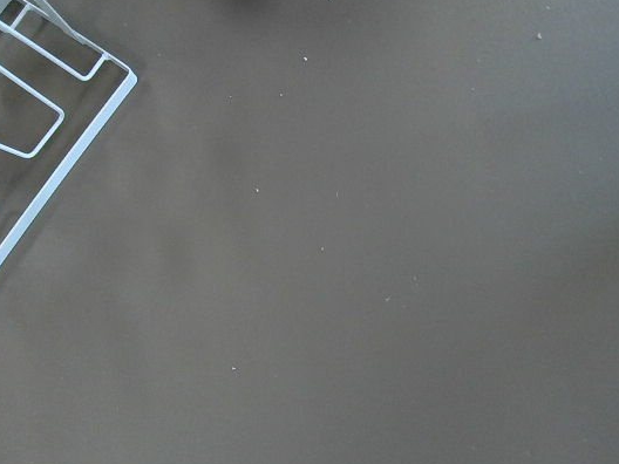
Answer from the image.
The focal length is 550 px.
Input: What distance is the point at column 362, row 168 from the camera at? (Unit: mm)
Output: 409
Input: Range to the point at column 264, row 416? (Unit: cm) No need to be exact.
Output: 38
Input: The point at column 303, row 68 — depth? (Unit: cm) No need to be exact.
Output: 42
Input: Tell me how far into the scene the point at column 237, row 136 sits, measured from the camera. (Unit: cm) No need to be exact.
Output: 42
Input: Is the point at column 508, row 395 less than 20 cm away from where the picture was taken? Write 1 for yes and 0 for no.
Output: 0
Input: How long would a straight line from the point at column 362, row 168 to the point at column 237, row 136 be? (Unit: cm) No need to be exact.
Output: 10
